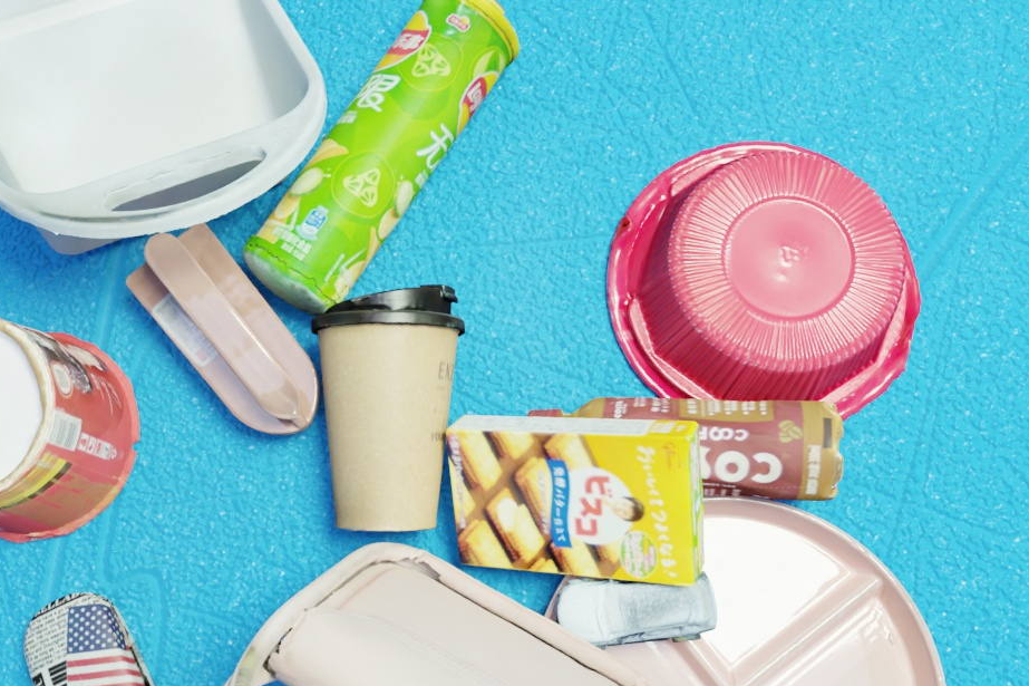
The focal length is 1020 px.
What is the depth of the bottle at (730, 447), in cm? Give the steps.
Edges: (529, 413), (842, 421)
Physical span parallel to the image plane ~ 18.4 cm
Apparent span = sqrt((842 - 529)**2 + (421 - 413)**2) = 313 px
Depth = focal length * physical span / apparent span = 1020 * 18.4 / 313 = 60.0 cm
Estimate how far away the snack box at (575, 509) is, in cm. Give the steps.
Edges: (452, 495), (702, 503)
Physical span parallel to the image plane ~ 14.2 cm
Apparent span = sqrt((702 - 452)**2 + (503 - 495)**2) = 250 px
Depth = focal length * physical span / apparent span = 1020 * 14.2 / 250 = 57.9 cm
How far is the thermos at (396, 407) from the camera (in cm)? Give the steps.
Edges: (384, 292), (412, 532)
Physical span parallel to the image plane ~ 14.4 cm
Apparent span = sqrt((412 - 384)**2 + (532 - 292)**2) = 242 px
Depth = focal length * physical span / apparent span = 1020 * 14.4 / 242 = 60.7 cm
